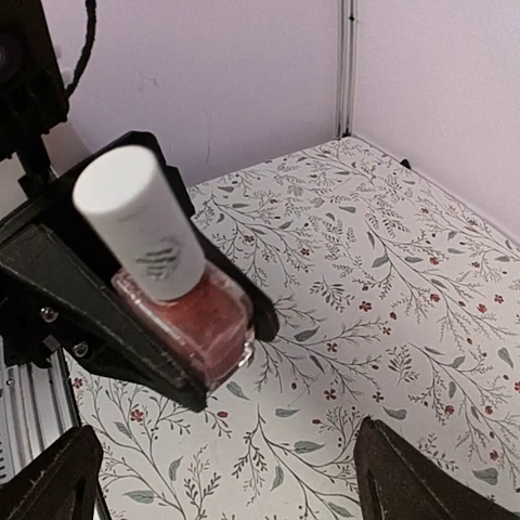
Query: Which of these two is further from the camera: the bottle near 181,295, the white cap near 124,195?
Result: the bottle
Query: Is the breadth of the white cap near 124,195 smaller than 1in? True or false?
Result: true
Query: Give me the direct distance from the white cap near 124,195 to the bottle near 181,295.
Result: around 3.1cm
